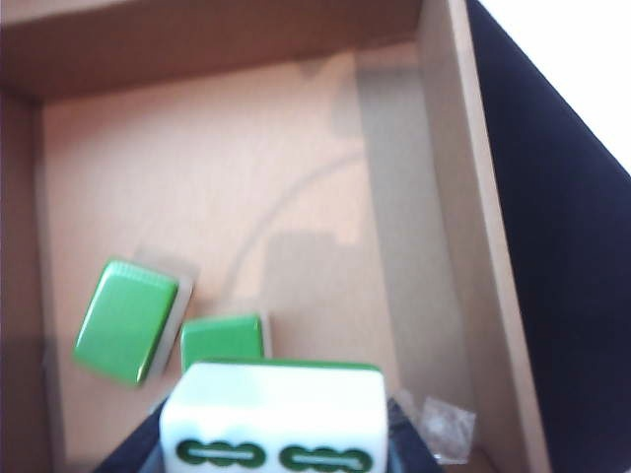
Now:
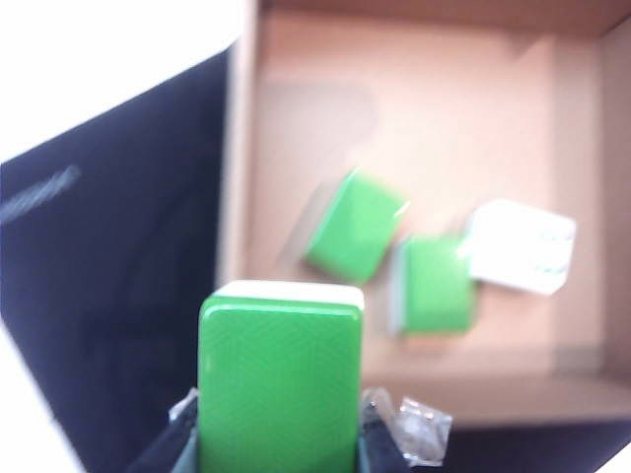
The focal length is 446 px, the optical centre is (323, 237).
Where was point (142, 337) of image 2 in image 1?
out of view
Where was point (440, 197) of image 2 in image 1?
[238, 261]
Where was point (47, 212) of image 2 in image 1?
out of view
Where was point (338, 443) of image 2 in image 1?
moved
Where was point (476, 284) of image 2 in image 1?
hidden
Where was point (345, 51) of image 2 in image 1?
[120, 123]
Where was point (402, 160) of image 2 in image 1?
[192, 227]
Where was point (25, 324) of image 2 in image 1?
out of view
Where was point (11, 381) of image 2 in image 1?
out of view
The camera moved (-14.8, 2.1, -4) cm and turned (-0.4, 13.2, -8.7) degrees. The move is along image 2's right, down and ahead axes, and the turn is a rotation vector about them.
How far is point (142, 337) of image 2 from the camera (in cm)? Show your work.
In image 1: out of view, so can't triangulate
Depth by eye ≈ 20.9 cm
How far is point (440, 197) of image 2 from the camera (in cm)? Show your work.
In image 1: (238, 261)
Lens distortion: small
With the camera's turn undone = (238, 261) rotated by (0.4, -13.2, 8.7) degrees = (122, 237)
Disparity in x = 122 - 440 = -318 px
Pixels from centre = 122 - 323 = -201 px
Depth = (focal length · move right - pixels from centre · move ahead) / disparity = (446 · (-14.8) - (-201) · (-4)) / (-318) = (-6600.8 - 804) / (-318) = -7404.8 / (-318) = 23.3 cm
